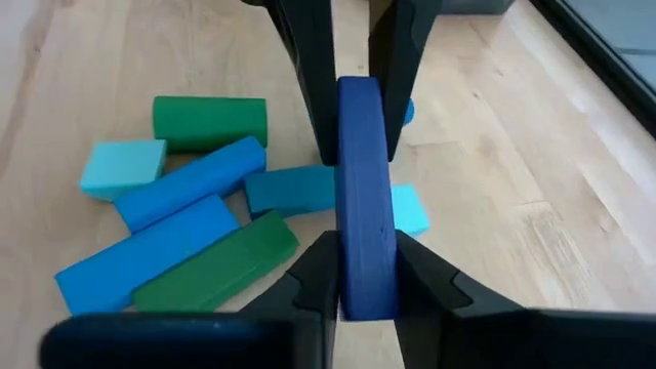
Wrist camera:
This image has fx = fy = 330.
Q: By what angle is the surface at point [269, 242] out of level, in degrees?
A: approximately 0°
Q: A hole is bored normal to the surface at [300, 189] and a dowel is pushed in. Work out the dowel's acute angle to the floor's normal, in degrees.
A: approximately 0°
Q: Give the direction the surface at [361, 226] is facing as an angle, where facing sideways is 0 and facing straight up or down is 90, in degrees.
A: approximately 77°
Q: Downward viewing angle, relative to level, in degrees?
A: approximately 56°
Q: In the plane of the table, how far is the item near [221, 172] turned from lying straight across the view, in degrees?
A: approximately 39°
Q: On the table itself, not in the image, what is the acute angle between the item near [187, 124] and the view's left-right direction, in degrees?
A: approximately 9°
